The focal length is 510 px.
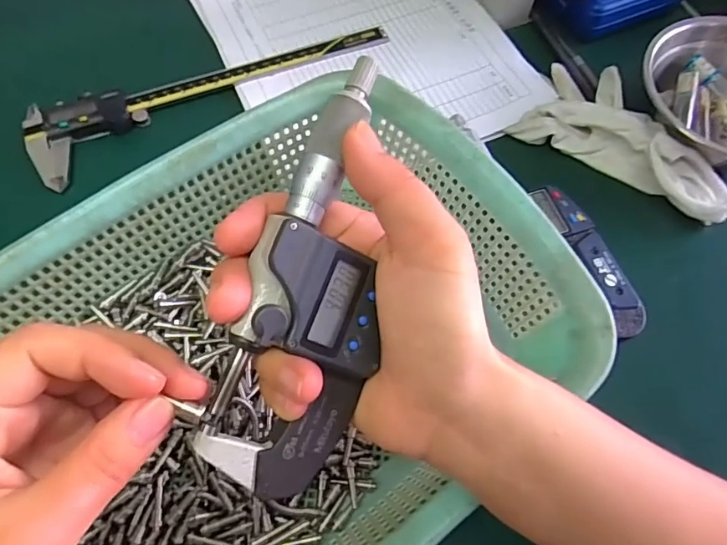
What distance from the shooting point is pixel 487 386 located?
0.563 ft

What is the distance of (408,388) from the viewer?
0.176 m

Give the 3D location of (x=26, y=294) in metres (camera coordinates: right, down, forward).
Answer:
(-0.177, 0.012, 0.268)

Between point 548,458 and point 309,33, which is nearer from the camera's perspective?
point 548,458

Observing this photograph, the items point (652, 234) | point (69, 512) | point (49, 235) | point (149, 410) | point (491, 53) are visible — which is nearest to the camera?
point (69, 512)

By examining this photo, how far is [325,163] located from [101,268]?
6.88 inches

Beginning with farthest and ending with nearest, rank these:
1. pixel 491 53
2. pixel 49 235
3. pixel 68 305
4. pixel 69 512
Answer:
pixel 491 53 → pixel 68 305 → pixel 49 235 → pixel 69 512

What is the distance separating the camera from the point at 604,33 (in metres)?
0.414

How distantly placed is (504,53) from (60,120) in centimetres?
33.9

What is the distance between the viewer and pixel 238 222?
0.174m

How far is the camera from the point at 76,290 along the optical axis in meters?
0.287

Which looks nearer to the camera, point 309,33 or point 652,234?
point 652,234

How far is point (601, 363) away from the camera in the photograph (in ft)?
0.793

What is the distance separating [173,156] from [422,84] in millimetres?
214

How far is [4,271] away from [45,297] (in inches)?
1.07

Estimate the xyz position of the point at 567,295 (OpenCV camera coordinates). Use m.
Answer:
(0.102, 0.011, 0.254)

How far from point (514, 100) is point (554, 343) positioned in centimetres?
20.8

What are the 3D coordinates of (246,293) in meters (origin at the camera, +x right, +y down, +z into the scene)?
(-0.039, 0.007, 0.171)

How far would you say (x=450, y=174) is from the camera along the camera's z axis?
288 mm

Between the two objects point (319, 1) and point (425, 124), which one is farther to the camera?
point (319, 1)

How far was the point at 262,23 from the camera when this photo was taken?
0.425 meters

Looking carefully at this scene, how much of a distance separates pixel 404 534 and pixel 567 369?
0.109m

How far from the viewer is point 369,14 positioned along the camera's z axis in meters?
0.432
